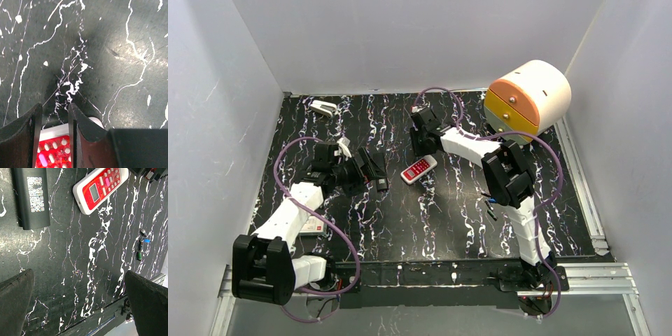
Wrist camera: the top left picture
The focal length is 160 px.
Measured from the camera, pixel column 8, row 115 is 17.0 centimetres away.
Of the two, pixel column 150, row 133 and the remote control at column 55, row 152, the one nearest the camera is pixel column 150, row 133.
Pixel column 8, row 115 lies at a distance from pixel column 69, row 123 of about 7.5 centimetres.
In camera coordinates, pixel column 69, row 123 has a depth of 14.7 centimetres.
Along the camera's viewing axis, pixel column 18, row 83 is 16.0 centimetres out.
